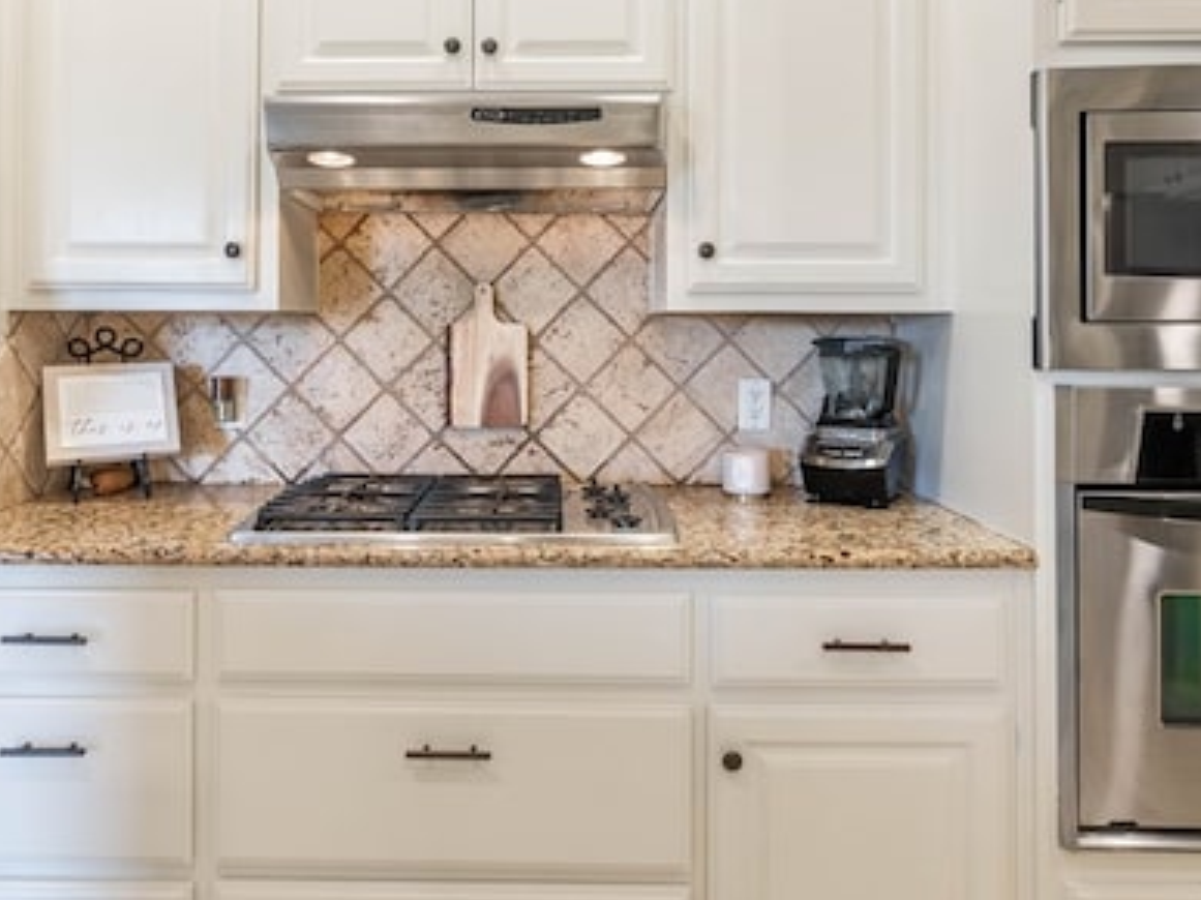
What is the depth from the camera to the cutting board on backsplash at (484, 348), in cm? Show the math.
Edges: (489, 283), (489, 429)
Real size parallel to the image plane ~ 34.0 cm
Size in pixels = 429 - 283 = 146 px
Focal length ~ 960 px
Distance = focal length * real size / size in pixels = 960 * 34.0 / 146 = 223.6 cm
